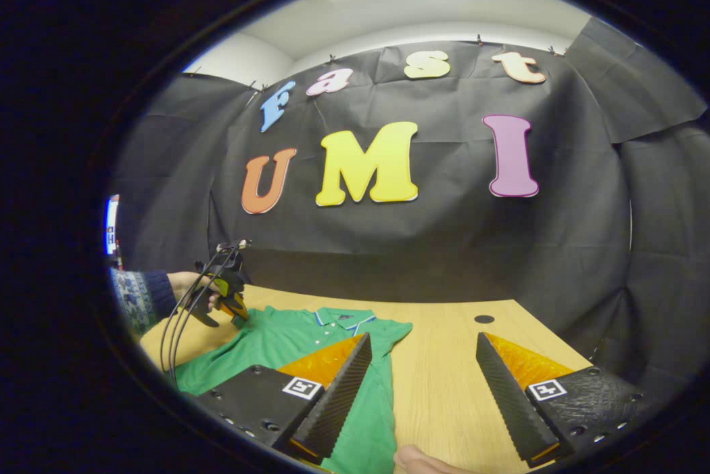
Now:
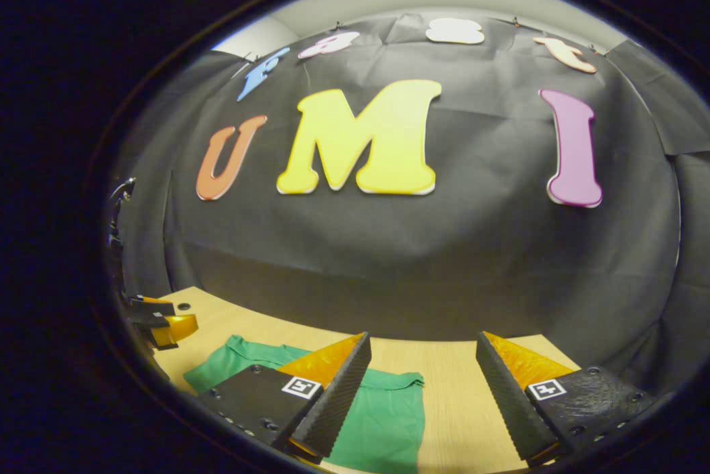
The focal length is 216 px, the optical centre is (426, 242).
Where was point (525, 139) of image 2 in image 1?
[473, 156]
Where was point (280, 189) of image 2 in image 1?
[319, 203]
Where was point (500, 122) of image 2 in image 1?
[458, 147]
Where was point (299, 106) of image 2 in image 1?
[322, 143]
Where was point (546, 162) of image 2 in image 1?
[490, 170]
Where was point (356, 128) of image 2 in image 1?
[365, 160]
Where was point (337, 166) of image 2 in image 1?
[356, 186]
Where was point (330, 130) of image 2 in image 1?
[349, 162]
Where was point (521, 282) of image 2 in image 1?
[482, 252]
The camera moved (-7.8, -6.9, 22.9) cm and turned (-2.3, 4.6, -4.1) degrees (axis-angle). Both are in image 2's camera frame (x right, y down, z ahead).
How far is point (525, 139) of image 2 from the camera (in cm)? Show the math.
Match in image 1: (473, 156)
Lens distortion: too large to triangulate
Estimated depth ≈ 34.7 cm
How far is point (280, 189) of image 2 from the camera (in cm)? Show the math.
Match in image 1: (319, 203)
Lens distortion: too large to triangulate
Estimated depth ≈ 37.4 cm
